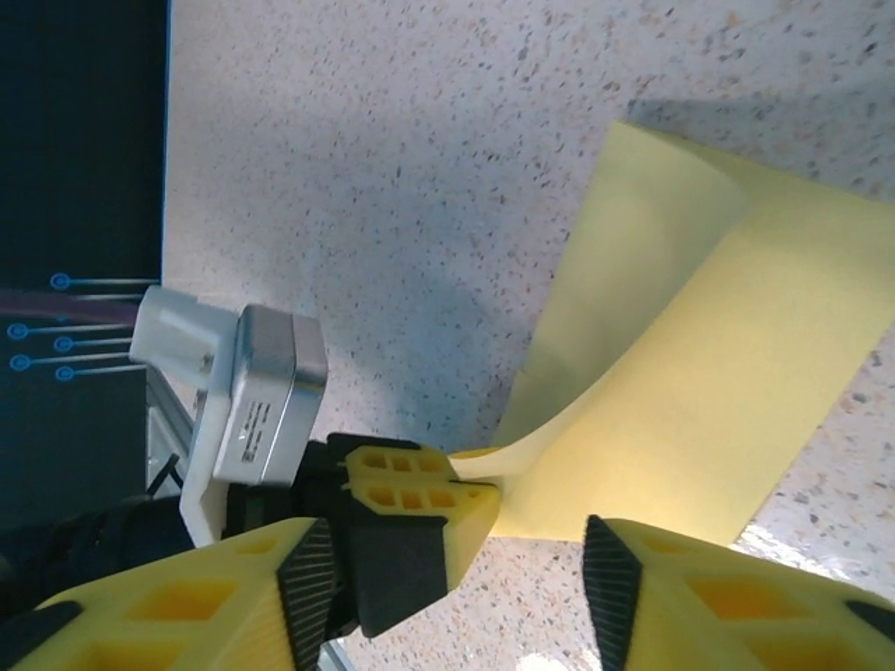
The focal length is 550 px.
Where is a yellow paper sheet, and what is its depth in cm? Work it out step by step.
Location: (666, 420)
Edges: (549, 300), (813, 428)
Apparent size = √((813 − 549)² + (428 − 300)²) = 293 px
Real size ≈ 9.3 cm
Depth = focal length × real size / apparent size = 550 × 9.3 / 293 = 17.5 cm
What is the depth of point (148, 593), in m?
0.066
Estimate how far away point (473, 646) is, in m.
0.256
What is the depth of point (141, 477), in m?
0.714
